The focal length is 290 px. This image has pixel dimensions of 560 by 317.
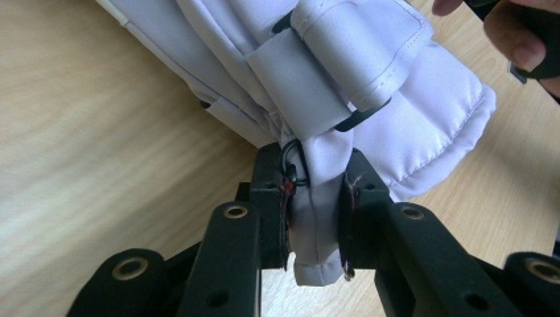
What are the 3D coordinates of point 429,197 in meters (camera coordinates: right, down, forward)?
(0.096, 0.025, 0.184)

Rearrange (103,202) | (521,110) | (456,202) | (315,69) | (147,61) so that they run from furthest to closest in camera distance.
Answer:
(521,110), (456,202), (147,61), (103,202), (315,69)

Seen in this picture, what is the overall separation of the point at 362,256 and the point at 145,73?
130 millimetres

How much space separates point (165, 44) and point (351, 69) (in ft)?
0.202

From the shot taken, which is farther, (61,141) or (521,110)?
(521,110)

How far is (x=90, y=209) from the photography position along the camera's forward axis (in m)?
0.112

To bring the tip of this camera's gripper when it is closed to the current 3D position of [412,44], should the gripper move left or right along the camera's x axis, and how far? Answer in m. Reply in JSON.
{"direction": "right", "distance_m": 0.026}

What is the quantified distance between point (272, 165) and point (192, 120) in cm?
7.1

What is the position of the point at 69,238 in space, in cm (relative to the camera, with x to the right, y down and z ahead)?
(-7.9, 3.0, 10.6)

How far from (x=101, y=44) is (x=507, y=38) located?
0.679 feet

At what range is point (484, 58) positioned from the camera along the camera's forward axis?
0.918 ft

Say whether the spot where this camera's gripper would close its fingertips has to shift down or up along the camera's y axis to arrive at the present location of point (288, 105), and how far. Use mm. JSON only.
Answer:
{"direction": "up", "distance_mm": 22}

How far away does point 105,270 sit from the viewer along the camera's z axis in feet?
0.183

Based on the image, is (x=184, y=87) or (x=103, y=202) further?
(x=184, y=87)

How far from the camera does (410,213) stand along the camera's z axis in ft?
0.243

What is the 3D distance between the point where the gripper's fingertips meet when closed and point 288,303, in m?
0.059

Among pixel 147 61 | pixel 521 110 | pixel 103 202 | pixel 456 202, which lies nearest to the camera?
pixel 103 202

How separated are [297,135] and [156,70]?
0.100 metres

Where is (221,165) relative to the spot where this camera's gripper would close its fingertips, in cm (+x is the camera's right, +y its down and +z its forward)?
(-3.8, -0.4, 2.6)

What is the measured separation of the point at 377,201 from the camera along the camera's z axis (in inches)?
3.04

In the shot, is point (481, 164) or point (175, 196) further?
point (481, 164)

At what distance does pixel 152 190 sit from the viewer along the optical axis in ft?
0.404

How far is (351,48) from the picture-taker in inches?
2.72

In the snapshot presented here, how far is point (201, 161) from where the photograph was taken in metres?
0.136

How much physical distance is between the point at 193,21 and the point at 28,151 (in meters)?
0.085

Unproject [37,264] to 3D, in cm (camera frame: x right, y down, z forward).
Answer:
(-8.5, 3.7, 10.0)

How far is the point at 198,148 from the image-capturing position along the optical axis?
0.453ft
